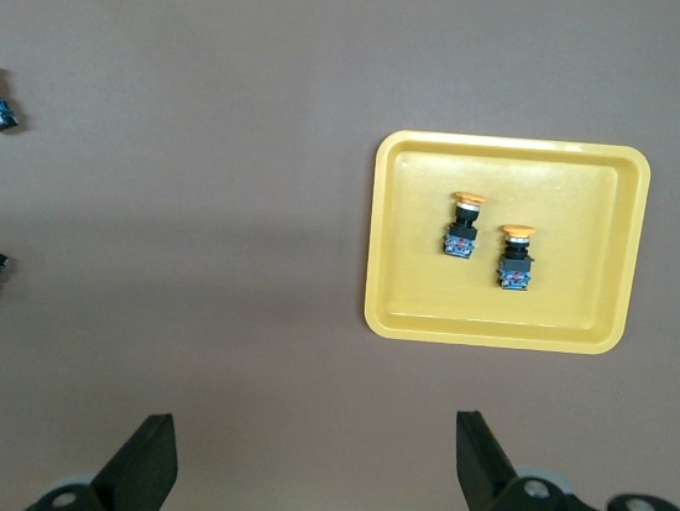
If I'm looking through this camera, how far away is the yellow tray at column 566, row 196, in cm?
60.4
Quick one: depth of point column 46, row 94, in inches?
24.4
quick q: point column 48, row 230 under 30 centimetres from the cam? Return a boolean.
False
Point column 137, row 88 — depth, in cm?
61.1
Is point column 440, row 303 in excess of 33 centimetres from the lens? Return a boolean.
True
